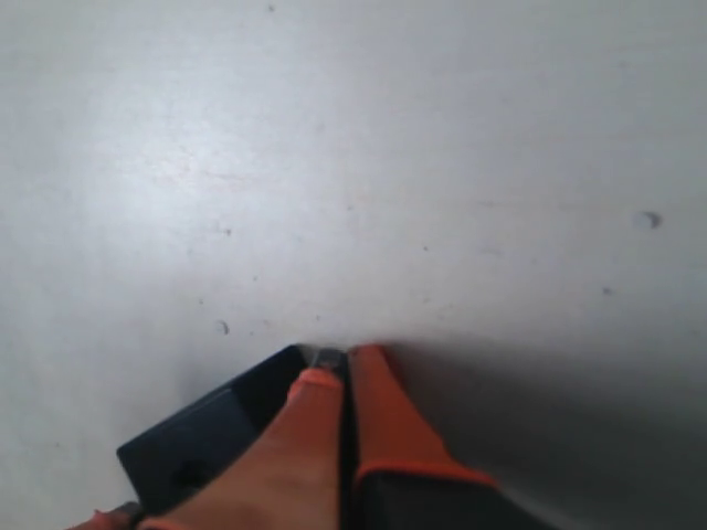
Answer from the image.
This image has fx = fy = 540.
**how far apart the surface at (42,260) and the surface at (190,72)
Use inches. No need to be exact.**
4 in

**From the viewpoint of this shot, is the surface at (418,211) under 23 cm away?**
Yes

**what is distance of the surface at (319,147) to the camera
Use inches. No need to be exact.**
5 in

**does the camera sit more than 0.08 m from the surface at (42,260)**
Yes

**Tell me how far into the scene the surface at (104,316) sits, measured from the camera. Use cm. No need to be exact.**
17 cm

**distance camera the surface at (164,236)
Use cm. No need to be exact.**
15 cm

